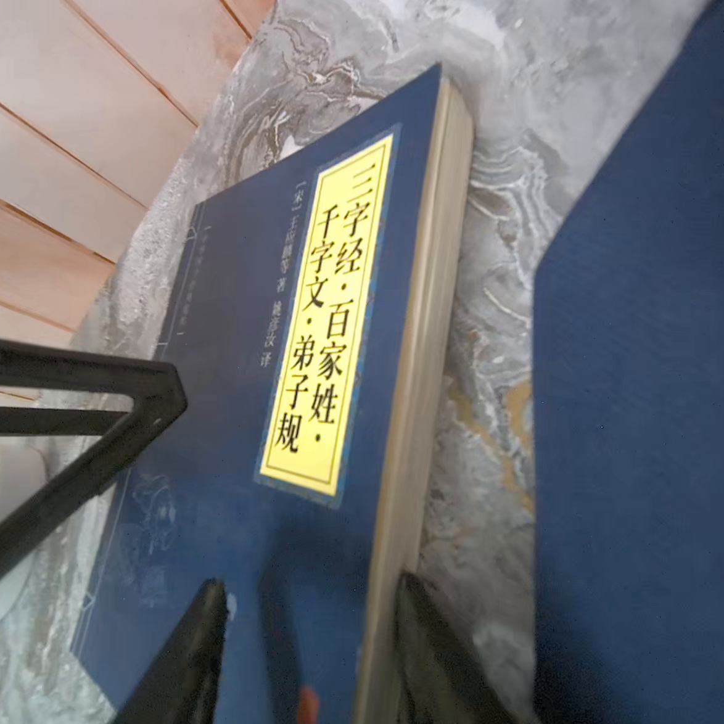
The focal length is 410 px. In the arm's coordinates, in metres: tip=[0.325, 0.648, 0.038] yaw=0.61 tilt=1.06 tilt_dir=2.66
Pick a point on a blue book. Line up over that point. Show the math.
Blue book: at (271, 497)
Where the gripper would land: (302, 598)
Offset right in the image ~ -0.011 m
Offset up in the image ~ 0.022 m
Image right, in the arm's axes = (cos(yaw), sin(yaw)) = (cos(0.61), sin(0.61)) = (0.820, 0.573)
Image up, in the arm's axes = (-sin(yaw), cos(yaw)) = (-0.573, 0.820)
Move = offset right * image right + offset up * image up = -0.011 * (0.820, 0.573) + 0.022 * (-0.573, 0.820) = (-0.022, 0.012) m
New position = tip + move = (0.325, 0.648) + (-0.022, 0.012) = (0.303, 0.660) m
Distance to move = sqrt((-0.022)**2 + 0.012**2) = 0.025 m
Lined up already (within 0.02 m)? 0.025 >= 0.02, so no
